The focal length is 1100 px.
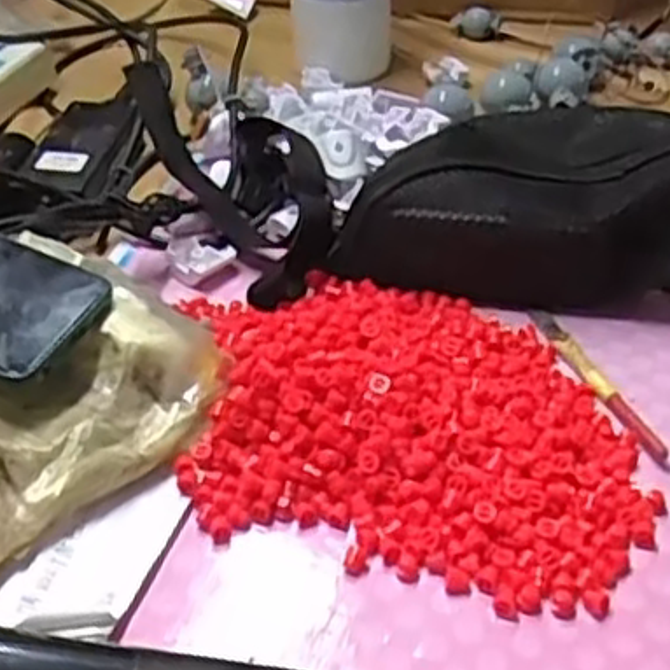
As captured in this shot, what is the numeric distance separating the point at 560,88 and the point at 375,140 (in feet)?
0.53

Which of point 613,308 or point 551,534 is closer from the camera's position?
point 551,534

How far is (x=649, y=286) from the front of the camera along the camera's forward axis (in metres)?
0.60

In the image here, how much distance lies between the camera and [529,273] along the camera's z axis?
0.61 m

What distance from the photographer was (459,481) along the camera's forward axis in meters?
0.49

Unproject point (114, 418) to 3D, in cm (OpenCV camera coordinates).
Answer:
(-10.1, 3.8, 50.6)

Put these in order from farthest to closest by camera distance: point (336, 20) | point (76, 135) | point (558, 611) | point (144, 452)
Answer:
point (336, 20) > point (76, 135) > point (144, 452) > point (558, 611)

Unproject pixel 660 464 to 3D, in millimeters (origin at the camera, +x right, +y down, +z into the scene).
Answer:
(149, 59, 515)

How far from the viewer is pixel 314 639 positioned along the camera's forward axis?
1.470 ft

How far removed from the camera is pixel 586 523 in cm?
47.8

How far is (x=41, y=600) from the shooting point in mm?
450

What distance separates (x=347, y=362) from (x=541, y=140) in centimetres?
20.6

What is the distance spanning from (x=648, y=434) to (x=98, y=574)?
26.0 cm

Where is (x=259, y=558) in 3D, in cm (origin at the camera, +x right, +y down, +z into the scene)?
(-3.3, 9.6, 48.0)

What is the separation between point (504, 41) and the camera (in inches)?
37.02

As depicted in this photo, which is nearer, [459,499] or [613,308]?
[459,499]

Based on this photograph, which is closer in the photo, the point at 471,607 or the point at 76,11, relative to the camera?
the point at 471,607

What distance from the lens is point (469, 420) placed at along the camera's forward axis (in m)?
0.51

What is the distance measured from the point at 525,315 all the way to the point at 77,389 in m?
0.24

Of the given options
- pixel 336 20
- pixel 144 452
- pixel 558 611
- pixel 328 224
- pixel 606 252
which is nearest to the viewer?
pixel 558 611

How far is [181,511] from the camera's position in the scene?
1.615 ft

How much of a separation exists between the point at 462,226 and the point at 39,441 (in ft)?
0.84

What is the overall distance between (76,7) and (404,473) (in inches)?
23.65
